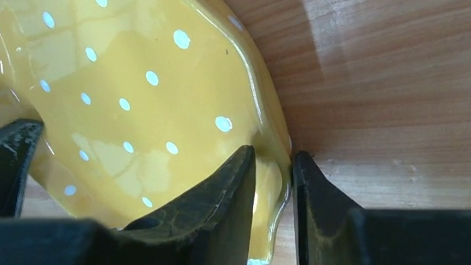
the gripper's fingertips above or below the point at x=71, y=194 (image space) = above
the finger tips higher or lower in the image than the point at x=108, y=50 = lower
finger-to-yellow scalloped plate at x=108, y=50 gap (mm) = 87
